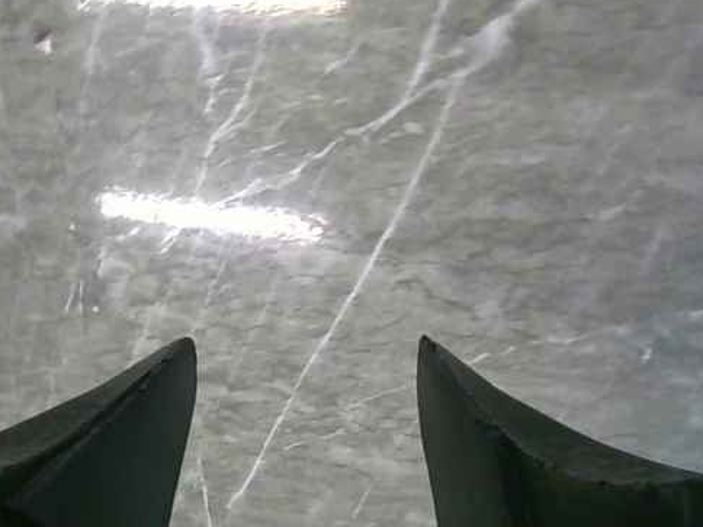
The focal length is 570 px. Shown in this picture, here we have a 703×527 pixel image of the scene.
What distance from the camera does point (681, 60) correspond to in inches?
10.22

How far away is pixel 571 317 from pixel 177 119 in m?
0.238

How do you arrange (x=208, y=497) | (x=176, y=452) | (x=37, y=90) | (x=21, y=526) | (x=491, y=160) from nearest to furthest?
(x=21, y=526)
(x=176, y=452)
(x=491, y=160)
(x=37, y=90)
(x=208, y=497)

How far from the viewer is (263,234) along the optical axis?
0.323 m

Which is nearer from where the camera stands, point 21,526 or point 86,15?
point 21,526

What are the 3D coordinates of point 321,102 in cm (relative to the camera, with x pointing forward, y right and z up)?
(29.1, -1.5, 8.1)

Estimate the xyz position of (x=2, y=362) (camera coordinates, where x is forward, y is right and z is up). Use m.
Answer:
(0.393, -0.250, -0.071)

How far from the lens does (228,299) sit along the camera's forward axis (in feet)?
1.124

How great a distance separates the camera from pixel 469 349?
32.9cm

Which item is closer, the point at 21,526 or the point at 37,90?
the point at 21,526

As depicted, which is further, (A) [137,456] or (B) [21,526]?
(A) [137,456]

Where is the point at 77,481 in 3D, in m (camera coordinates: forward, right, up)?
(0.076, -0.038, -0.030)

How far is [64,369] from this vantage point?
38.5cm

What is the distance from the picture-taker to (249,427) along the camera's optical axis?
14.85 inches

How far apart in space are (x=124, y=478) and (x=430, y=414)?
2.56 inches

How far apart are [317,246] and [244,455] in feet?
0.545

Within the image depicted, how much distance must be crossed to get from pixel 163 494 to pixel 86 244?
0.266 m

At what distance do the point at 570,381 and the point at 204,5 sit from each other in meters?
0.280

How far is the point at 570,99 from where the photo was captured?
27.3 centimetres

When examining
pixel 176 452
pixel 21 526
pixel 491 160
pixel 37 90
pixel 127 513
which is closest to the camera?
pixel 21 526

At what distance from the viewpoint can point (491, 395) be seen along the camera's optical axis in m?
0.102

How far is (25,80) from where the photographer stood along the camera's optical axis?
311 mm

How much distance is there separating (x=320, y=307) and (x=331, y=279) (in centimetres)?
2.0
